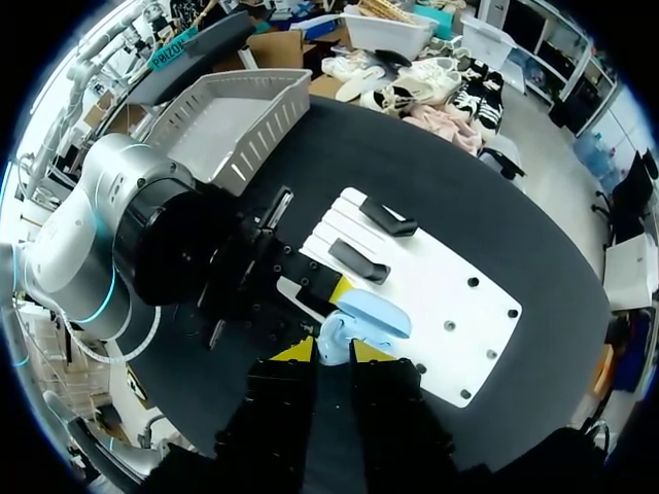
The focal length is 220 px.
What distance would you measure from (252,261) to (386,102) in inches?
26.09

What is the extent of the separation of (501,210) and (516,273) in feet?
0.314

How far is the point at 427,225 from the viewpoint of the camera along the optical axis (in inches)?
10.20

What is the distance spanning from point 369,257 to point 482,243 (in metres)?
0.161

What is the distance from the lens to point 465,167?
0.270 meters

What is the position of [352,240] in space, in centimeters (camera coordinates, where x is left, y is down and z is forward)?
(-2.2, -2.2, 25.8)

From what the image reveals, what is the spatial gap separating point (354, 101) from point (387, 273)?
690 millimetres

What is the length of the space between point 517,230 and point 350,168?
0.272 metres

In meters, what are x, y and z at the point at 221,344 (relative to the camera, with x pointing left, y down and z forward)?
(0.158, 0.121, 0.260)

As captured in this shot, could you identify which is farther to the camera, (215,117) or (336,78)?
(336,78)

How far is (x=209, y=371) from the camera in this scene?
25.4cm

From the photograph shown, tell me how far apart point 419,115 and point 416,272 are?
1.830 feet

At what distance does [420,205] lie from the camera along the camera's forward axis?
266mm

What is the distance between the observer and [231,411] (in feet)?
0.781

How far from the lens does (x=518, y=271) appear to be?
22.9 cm

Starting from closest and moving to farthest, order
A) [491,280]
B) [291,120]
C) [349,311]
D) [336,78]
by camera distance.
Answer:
[349,311] → [491,280] → [291,120] → [336,78]

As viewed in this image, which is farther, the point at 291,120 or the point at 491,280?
the point at 291,120

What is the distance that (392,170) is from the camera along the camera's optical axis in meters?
0.281

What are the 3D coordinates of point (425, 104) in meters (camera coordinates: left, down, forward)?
(-0.302, -0.508, 0.537)

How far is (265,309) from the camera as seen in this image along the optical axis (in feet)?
0.463

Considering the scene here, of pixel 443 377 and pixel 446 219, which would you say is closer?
pixel 443 377

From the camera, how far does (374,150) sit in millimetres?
292

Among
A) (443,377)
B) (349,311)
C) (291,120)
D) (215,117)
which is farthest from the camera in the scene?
(215,117)
